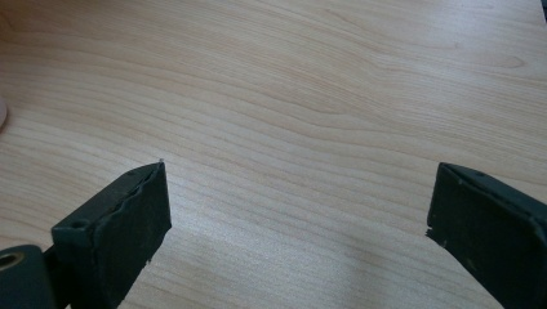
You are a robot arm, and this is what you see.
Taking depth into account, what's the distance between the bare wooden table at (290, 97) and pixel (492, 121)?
12.5 centimeters
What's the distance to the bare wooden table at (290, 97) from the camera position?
17.2 centimeters
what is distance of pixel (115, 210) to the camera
6.3 centimeters
